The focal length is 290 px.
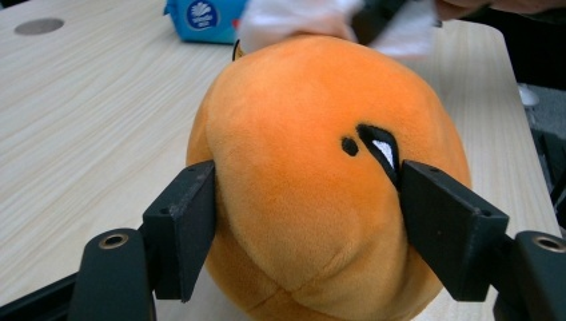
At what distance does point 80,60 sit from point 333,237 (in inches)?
12.89

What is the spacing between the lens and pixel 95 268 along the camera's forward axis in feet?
0.178

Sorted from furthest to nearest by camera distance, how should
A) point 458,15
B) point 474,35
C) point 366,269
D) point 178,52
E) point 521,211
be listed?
1. point 474,35
2. point 178,52
3. point 458,15
4. point 521,211
5. point 366,269

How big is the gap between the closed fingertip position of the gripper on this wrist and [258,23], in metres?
0.082

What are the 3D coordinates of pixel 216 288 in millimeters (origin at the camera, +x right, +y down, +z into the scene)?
(-33, 64, 145)

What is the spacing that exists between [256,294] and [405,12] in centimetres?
14.4

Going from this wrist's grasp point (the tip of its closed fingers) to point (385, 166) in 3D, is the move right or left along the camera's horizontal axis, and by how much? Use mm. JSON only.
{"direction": "right", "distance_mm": 21}

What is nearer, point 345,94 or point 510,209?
point 345,94

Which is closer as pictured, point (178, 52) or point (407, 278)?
point (407, 278)

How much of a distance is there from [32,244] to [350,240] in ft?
0.580

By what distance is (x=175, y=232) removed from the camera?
0.063 m

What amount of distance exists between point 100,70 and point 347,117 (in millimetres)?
283

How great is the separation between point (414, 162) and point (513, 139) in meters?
0.200

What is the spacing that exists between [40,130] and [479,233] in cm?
27.9

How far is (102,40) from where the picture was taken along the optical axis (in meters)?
0.318

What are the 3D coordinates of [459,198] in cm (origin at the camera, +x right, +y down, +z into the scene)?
(4.2, 0.9, 6.8)

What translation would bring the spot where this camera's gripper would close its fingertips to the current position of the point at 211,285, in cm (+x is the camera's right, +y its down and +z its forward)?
(-4.5, 5.5, 3.1)

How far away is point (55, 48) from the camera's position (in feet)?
0.998

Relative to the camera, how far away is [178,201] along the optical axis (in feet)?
0.224

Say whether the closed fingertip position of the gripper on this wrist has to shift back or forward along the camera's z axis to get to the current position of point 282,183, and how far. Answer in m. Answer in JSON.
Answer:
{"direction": "back", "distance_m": 0.037}

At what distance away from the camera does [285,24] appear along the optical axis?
5.41 inches

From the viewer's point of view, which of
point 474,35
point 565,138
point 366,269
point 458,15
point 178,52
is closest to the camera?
point 366,269

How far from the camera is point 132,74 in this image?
274 mm

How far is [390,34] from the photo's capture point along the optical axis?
14.8 cm

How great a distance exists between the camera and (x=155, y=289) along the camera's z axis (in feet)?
0.222

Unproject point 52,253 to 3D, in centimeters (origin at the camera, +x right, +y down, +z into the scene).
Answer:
(-12.4, 5.0, 15.4)

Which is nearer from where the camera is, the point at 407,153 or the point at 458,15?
the point at 407,153
